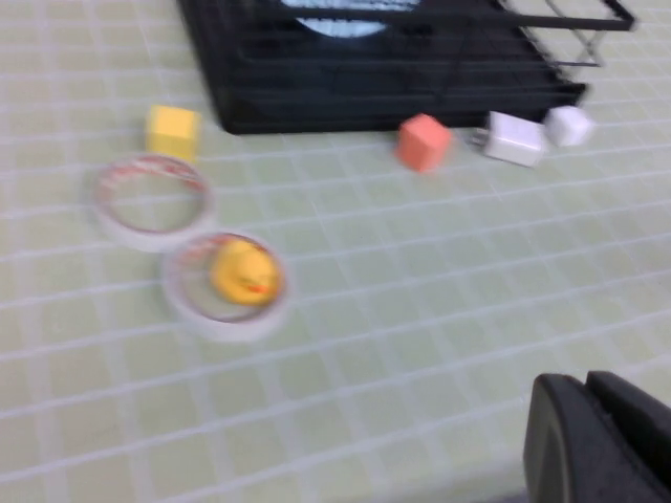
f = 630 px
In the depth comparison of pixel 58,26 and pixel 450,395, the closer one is pixel 450,395.
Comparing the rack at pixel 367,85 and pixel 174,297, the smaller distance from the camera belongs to pixel 174,297.
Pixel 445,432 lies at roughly 455 mm from the camera.
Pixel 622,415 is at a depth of 94 mm.
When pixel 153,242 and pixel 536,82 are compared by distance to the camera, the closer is pixel 153,242.
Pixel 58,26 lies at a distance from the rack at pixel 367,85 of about 312 mm.
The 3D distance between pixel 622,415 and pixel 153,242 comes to 432 mm.
